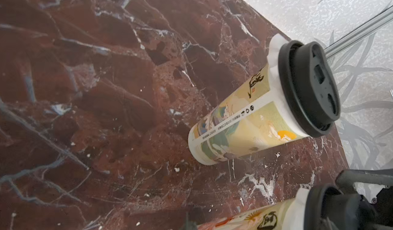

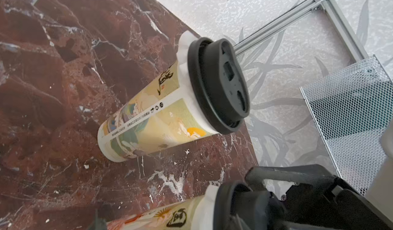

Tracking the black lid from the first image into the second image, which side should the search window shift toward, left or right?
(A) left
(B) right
(A) left

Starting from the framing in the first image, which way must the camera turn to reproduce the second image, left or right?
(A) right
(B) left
(A) right

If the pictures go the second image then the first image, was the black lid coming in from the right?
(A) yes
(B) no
(B) no

